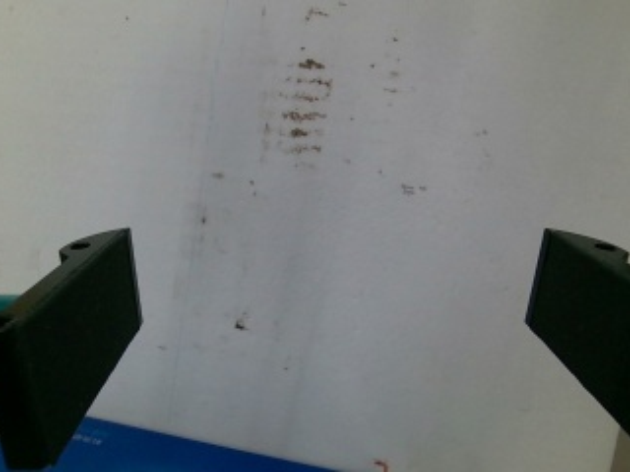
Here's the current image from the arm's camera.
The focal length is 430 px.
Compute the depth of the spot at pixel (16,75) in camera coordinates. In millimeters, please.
287 mm
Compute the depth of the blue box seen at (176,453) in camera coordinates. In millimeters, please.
275 mm
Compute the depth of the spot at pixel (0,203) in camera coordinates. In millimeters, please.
292 mm
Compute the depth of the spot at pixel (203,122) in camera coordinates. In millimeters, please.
284 mm
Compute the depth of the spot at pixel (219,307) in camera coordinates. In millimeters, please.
289 mm
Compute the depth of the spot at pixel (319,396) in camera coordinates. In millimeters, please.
290 mm
